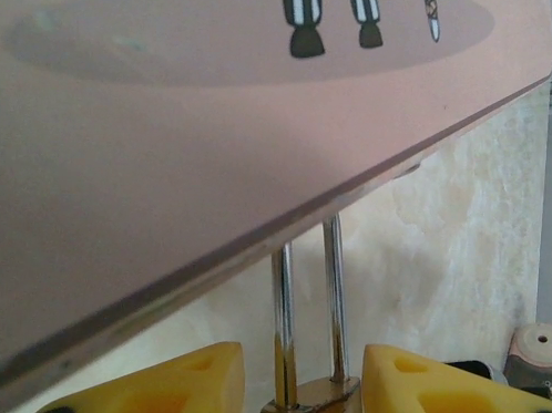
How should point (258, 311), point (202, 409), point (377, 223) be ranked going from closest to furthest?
point (202, 409), point (258, 311), point (377, 223)

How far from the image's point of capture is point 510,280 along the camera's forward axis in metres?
0.431

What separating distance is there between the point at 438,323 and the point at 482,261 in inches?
3.98

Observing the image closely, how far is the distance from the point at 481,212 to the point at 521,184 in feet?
0.459

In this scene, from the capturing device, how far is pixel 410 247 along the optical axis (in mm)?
260

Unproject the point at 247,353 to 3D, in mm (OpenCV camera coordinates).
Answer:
(-10, 54, 162)

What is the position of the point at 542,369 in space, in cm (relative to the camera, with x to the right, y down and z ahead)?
(25.3, 15.5, 39.7)

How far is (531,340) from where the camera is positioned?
1.381 feet

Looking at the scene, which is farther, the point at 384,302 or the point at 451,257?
the point at 451,257

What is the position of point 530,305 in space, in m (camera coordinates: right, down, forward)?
(0.299, 0.116, 0.494)

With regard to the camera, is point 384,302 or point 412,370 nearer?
point 412,370

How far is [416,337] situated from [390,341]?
1.35 inches

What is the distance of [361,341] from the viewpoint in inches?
8.65

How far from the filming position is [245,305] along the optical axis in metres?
0.160

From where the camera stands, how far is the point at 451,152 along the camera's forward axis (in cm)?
30.8

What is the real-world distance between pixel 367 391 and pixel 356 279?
134mm

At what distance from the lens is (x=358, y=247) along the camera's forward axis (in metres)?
0.216

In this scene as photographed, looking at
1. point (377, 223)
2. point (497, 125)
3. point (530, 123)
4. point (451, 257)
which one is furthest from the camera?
point (530, 123)

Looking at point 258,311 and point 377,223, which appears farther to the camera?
point 377,223

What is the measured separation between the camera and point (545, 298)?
1.904ft

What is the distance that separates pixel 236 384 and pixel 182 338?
0.061 metres

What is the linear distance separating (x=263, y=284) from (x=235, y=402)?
0.276 ft

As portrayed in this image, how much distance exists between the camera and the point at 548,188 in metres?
0.615
